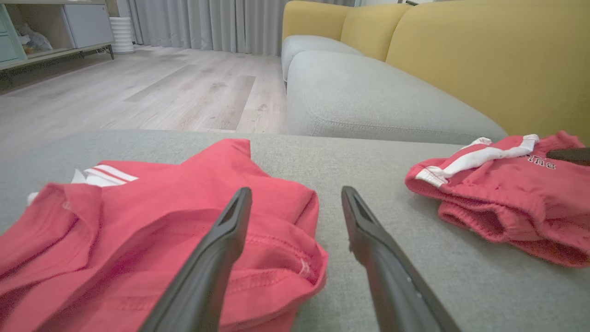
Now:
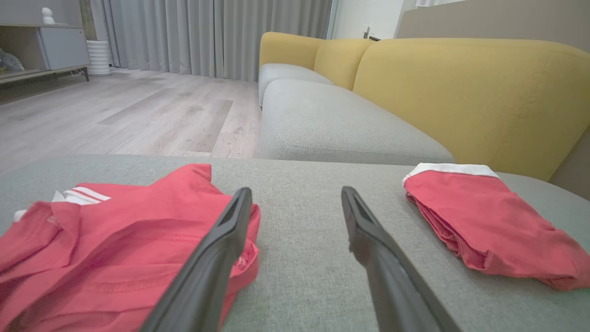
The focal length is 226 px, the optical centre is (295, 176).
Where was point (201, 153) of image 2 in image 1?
[226, 130]
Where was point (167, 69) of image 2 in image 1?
[188, 45]
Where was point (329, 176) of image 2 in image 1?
[382, 156]
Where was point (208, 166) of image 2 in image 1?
[246, 141]
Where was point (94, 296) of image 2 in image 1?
[117, 317]
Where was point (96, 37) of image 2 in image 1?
[118, 13]
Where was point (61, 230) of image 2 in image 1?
[79, 219]
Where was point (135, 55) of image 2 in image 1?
[157, 31]
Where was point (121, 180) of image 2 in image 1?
[148, 157]
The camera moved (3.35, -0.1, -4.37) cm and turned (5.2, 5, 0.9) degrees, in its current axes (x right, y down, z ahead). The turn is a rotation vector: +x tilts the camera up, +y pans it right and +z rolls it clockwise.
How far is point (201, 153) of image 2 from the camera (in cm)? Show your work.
In image 1: (226, 130)
Lens distortion: small
Without the rotation = (226, 130) rotated by (-5.2, -5, -0.9) degrees = (204, 151)
Disparity in x = 204 − 201 = 3 px, too small to triangulate
Estimated depth ≈ 115.7 cm
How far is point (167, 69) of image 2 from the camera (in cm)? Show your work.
In image 1: (188, 45)
Lens distortion: small
Without the rotation = (188, 45) rotated by (-5.2, -5, -0.9) degrees = (167, 68)
Disparity in y = 68 − 69 = -1 px, too small to triangulate
Estimated depth ≈ 307.2 cm
